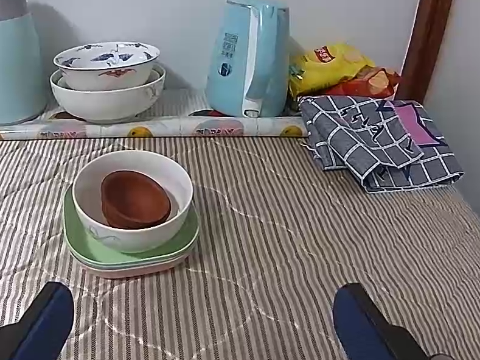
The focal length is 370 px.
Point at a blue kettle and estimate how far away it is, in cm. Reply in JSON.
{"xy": [251, 53], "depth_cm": 56.2}
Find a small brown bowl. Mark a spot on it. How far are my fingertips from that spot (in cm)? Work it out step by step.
Where the fingertips would meet: pixel (203, 285), depth ≈ 13.1 cm
Small brown bowl: pixel (133, 199), depth ≈ 38.5 cm
Forward = object depth − fingertip depth = 38.5 − 13.1 = 25.4 cm
Right of the fingertips ≈ -7.3 cm
Down from the fingertips ≈ -2.2 cm
Straight-line distance = √(forward² + right² + down²) = √(25.4² + (-7.3)² + (-2.2)²) = 26.5 cm
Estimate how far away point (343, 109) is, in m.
0.582
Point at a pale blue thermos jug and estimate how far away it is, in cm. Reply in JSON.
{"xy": [8, 64], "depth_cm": 52.5}
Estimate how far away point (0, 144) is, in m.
0.540
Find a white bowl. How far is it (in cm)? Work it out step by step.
Pixel: (166, 172)
Opposite edges: (73, 201), (191, 201)
Size in pixels = 191 − 73 = 118 px
Real size ≈ 12.0 cm
Distance from the camera = focal length × real size / size in pixels = 370 × 12.0 / 118 = 37.6 cm
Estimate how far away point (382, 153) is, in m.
0.547
